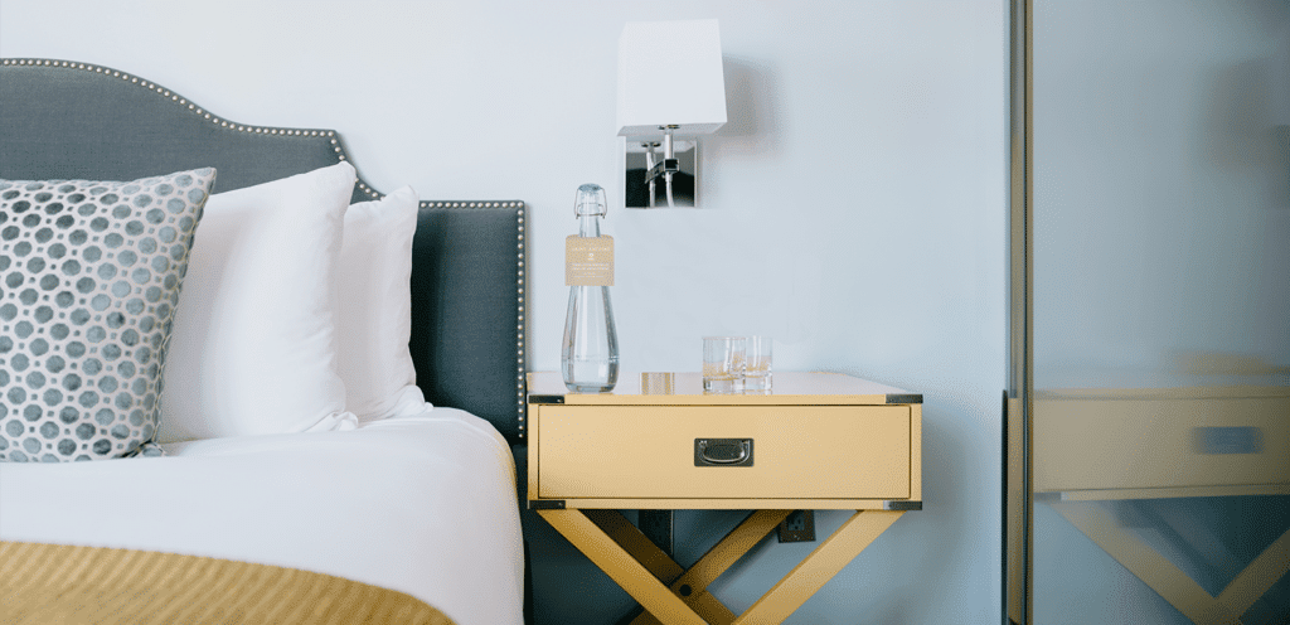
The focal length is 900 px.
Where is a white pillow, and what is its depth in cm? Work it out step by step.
Pixel: (260, 313)
Edge pixels: (226, 434), (299, 175)
Apparent size = sqrt((299 - 226)^2 + (434 - 175)^2) = 269 px
True size ≈ 38.2 cm
Distance = focal length * true size / apparent size = 900 * 38.2 / 269 = 127.8 cm
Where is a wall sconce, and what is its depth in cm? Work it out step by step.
Pixel: (667, 107)
Edge pixels: (656, 206), (677, 22)
Apparent size = sqrt((677 - 656)^2 + (206 - 22)^2) = 185 px
True size ≈ 32.4 cm
Distance = focal length * true size / apparent size = 900 * 32.4 / 185 = 157.6 cm
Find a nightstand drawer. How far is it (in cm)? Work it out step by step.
Pixel: (774, 450)
Edge pixels: (537, 450), (908, 452)
Apparent size = sqrt((908 - 537)^2 + (452 - 450)^2) = 371 px
True size ≈ 56.6 cm
Distance = focal length * true size / apparent size = 900 * 56.6 / 371 = 137.3 cm
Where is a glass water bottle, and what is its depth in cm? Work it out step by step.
Pixel: (588, 301)
Edge pixels: (588, 185), (588, 392)
Apparent size = 392 - 185 = 207 px
True size ≈ 32.3 cm
Distance = focal length * true size / apparent size = 900 * 32.3 / 207 = 140.4 cm
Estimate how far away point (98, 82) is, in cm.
162.5
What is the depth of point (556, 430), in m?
1.37
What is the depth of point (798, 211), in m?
1.78
